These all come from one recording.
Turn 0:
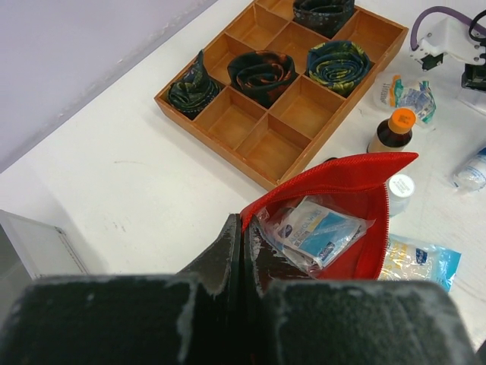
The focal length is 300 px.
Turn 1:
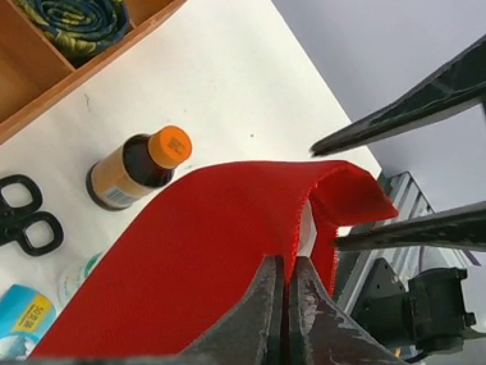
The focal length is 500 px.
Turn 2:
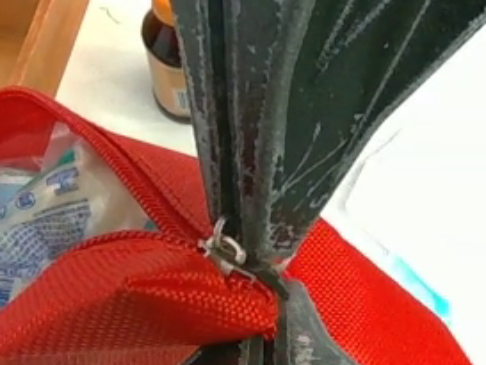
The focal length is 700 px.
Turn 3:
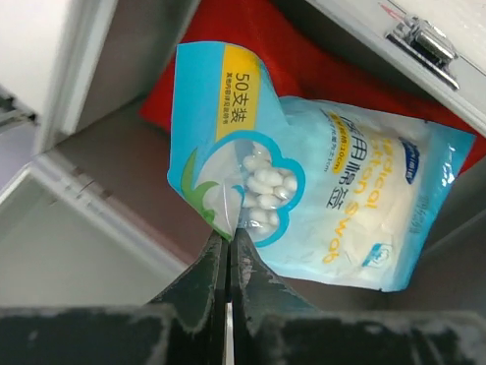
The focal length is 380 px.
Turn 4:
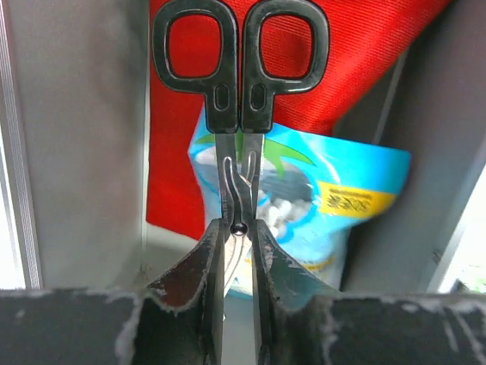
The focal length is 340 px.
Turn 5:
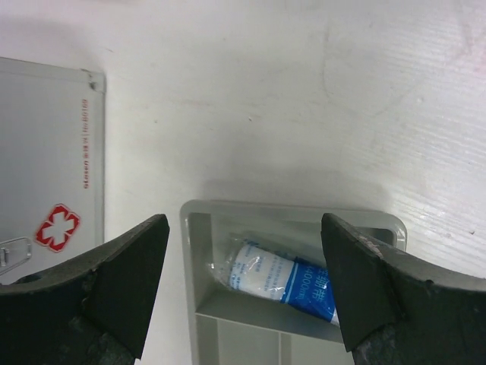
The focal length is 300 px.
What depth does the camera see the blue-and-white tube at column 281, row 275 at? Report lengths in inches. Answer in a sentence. I'd say 8 inches.
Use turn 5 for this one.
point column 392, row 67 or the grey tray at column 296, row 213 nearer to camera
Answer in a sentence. Pretty sure it's point column 392, row 67.
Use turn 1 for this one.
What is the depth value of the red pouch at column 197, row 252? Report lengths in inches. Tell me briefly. Roughly 7 inches.
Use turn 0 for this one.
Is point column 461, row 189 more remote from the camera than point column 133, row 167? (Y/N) N
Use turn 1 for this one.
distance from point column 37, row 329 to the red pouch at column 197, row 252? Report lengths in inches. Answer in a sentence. I get 9 inches.
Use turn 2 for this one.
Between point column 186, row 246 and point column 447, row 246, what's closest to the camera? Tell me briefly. Going with point column 186, row 246.
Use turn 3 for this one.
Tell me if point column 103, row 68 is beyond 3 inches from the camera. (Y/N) Y
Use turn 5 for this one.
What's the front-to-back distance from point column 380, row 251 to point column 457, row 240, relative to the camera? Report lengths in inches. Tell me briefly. Roughly 3 inches farther from the camera.
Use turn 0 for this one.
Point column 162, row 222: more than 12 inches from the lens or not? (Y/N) Y
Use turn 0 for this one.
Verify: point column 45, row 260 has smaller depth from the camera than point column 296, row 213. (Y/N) N
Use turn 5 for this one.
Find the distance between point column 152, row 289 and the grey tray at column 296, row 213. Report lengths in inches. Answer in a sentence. My estimate is 5 inches.
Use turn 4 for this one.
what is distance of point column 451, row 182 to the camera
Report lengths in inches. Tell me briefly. Somewhere near 4 inches.
